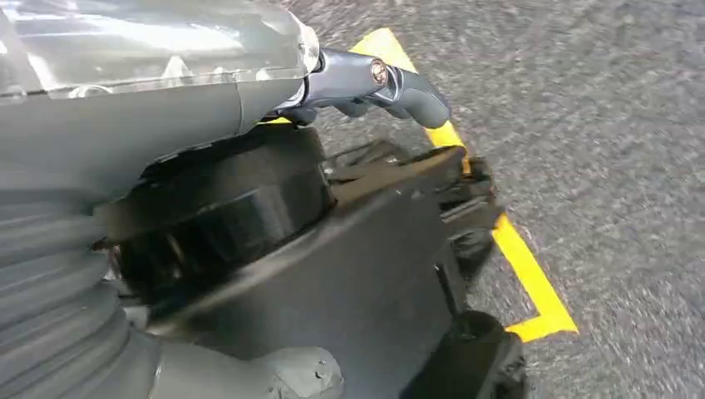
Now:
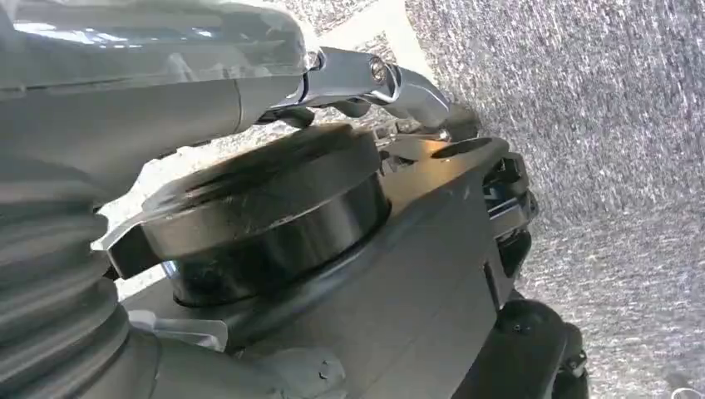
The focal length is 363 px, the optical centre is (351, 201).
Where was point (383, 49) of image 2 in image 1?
hidden
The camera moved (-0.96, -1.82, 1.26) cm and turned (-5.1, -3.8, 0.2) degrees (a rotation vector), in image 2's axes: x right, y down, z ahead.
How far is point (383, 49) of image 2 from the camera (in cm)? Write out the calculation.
Same point in image 1: hidden, so can't triangulate
Estimated depth ≈ 62.2 cm
